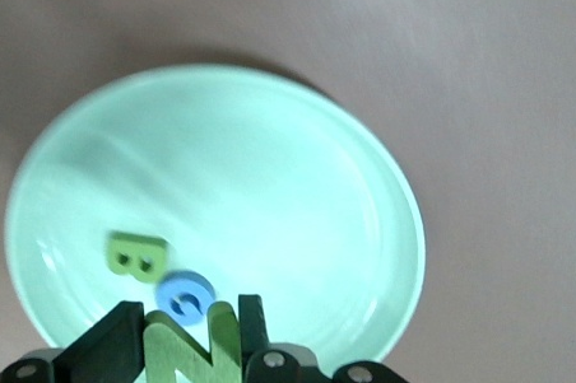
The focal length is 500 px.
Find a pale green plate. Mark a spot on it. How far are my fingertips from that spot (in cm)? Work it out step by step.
Where the fingertips would meet: at (186, 320), depth ~ 16.4 cm
Pale green plate: at (275, 199), depth ~ 24.2 cm
Ahead = object depth - fingertip depth = 24.2 - 16.4 = 7.8 cm
Right of the fingertips ~ 3.9 cm
Down from the fingertips ~ -3.1 cm
Straight-line distance = sqrt(ahead**2 + right**2 + down**2) = sqrt(7.8**2 + 3.9**2 + (-3.1)**2) = 9.3 cm
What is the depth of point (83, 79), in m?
0.229
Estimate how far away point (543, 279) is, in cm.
25.0
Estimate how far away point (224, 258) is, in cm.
25.7
